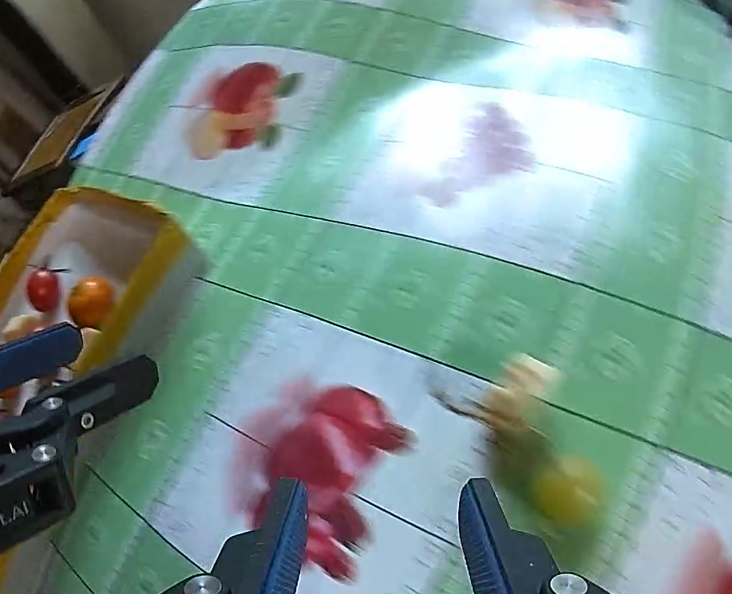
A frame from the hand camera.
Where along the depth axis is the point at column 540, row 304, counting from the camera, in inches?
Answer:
Somewhere near 8.3 in.
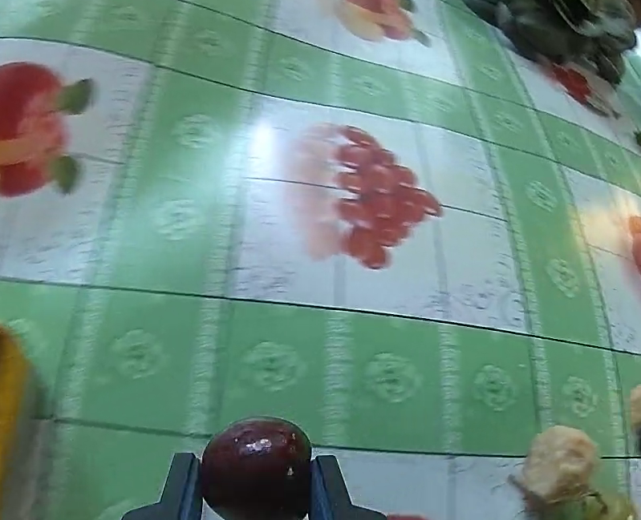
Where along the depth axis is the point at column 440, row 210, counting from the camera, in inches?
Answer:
Somewhere near 10.0 in.
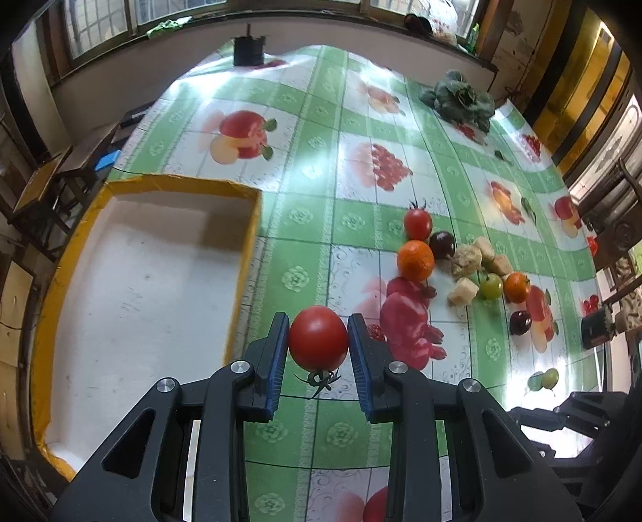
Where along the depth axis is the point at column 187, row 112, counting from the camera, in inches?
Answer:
Somewhere near 10.2 in.
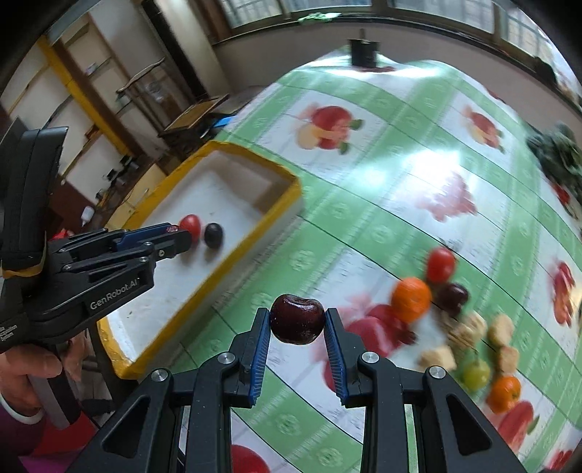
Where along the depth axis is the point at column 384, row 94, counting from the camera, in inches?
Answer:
Somewhere near 10.2 in.
